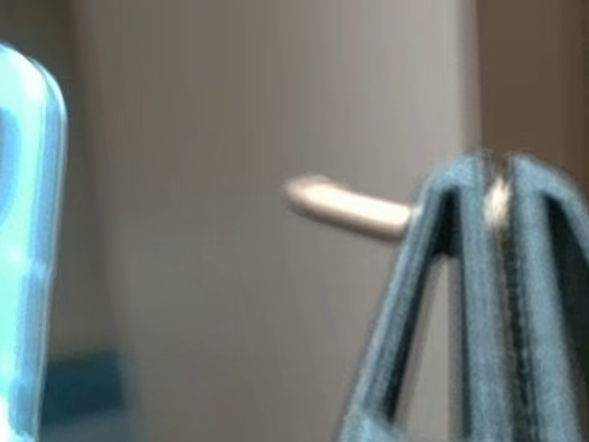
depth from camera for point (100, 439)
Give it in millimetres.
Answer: Maybe 2464 millimetres.
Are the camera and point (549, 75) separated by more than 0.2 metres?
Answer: yep
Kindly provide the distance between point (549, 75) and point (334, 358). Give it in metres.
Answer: 0.323 metres or so.
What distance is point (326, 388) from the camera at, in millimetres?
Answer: 652 millimetres.
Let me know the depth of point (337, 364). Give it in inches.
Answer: Looks like 24.6 inches.
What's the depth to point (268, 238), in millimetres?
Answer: The depth is 715 millimetres.
